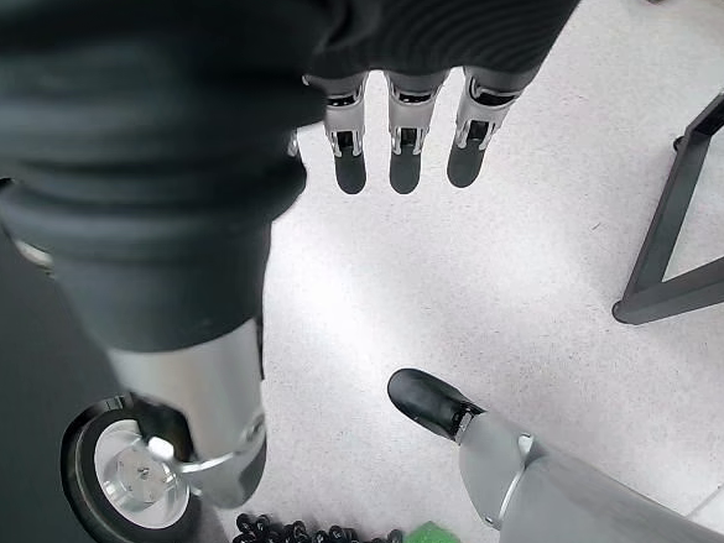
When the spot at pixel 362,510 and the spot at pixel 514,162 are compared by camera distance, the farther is the spot at pixel 514,162.
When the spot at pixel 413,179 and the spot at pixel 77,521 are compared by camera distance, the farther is the spot at pixel 77,521.
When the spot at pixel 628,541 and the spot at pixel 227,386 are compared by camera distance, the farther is the spot at pixel 628,541.
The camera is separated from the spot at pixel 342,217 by 69 centimetres.
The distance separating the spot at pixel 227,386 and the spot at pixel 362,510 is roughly 55 centimetres.
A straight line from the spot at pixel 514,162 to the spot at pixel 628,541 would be 59 centimetres long.
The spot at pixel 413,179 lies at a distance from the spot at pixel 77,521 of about 48 centimetres.
